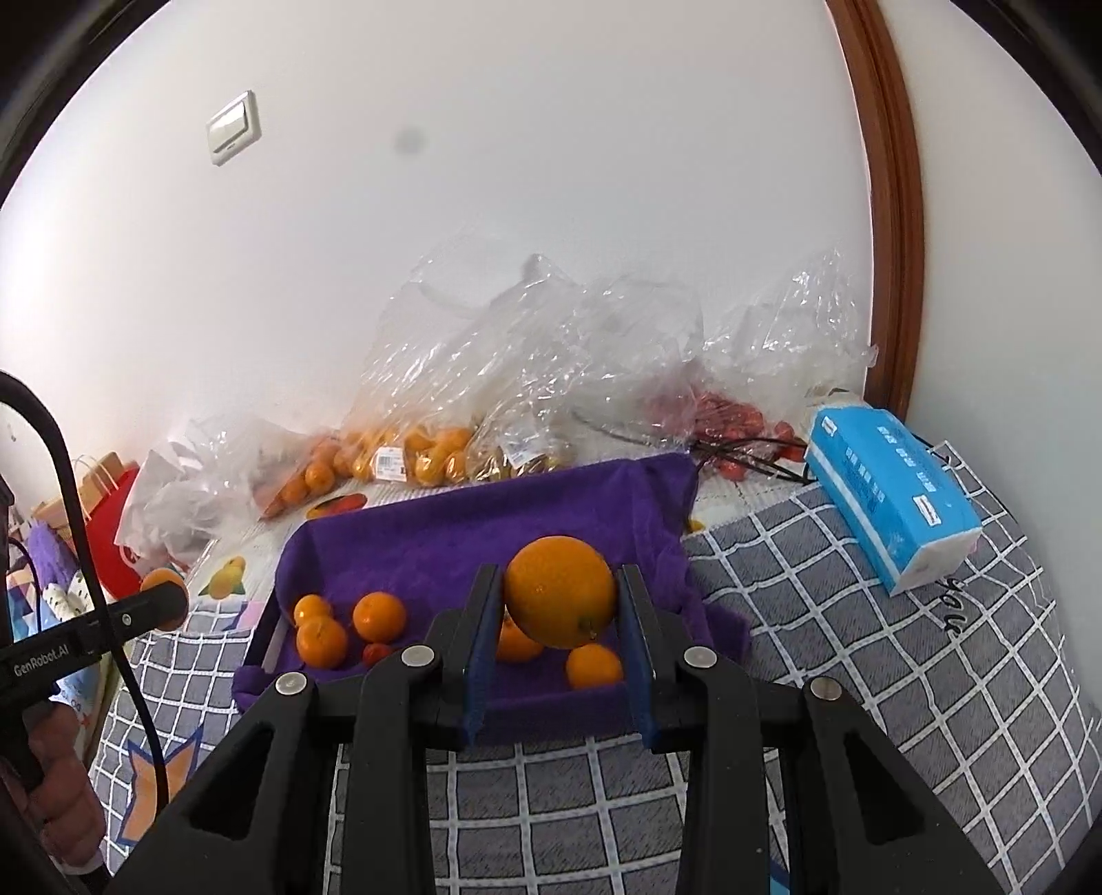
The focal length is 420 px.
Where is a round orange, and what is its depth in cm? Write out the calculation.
Pixel: (560, 588)
Endpoints: (519, 551), (600, 632)
Size in the image = sqrt((600 - 519)^2 + (632 - 551)^2) = 115 px
Actual size ≈ 3.1 cm
Depth = focal length * actual size / size in the image = 420 * 3.1 / 115 = 11.3 cm
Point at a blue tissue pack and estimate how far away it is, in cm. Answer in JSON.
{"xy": [908, 514], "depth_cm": 20.6}
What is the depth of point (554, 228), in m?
0.41
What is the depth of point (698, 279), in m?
0.43
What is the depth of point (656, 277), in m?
0.43
